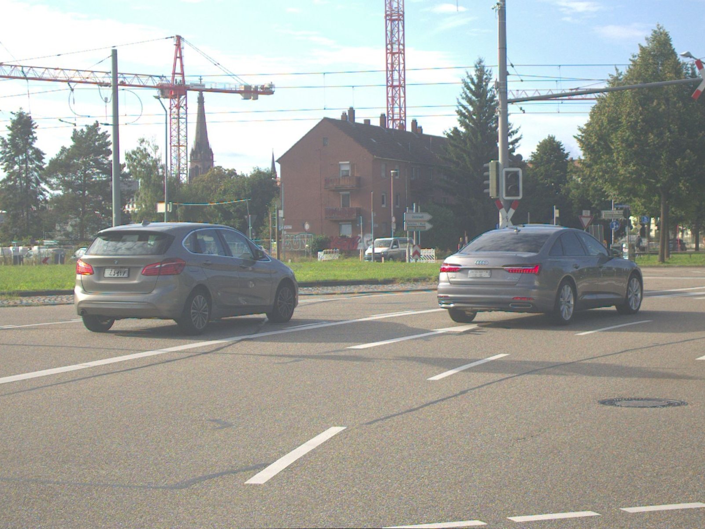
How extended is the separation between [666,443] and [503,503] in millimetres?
2778

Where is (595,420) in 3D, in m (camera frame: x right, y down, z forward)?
(1.95, 1.24, 12.13)

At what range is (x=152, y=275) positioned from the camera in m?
20.2

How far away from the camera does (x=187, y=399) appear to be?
44.0 feet

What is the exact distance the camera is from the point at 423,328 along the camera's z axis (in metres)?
21.5

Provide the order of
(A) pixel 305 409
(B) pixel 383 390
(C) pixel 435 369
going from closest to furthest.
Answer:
(A) pixel 305 409, (B) pixel 383 390, (C) pixel 435 369

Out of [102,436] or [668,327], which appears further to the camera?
[668,327]

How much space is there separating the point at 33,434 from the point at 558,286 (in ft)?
38.8

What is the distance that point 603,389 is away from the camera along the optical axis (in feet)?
46.8

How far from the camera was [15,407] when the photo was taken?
1282cm

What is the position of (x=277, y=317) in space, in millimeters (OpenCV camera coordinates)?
(-1143, 796, 23058)

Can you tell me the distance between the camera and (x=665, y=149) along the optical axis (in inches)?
2983

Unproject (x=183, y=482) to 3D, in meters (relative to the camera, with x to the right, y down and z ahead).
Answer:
(-1.01, 1.30, 9.10)

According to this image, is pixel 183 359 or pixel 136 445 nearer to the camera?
pixel 136 445

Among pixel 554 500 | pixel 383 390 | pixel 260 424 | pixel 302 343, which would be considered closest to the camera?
pixel 554 500

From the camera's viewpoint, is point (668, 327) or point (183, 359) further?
point (668, 327)

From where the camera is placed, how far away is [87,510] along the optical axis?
27.0ft

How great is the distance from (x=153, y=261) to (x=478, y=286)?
475 centimetres

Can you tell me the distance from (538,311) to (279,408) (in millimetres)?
9940

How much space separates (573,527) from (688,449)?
2.97m

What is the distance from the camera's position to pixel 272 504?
8.37m

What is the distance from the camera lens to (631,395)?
45.4ft

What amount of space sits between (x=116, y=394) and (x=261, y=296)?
28.2 ft
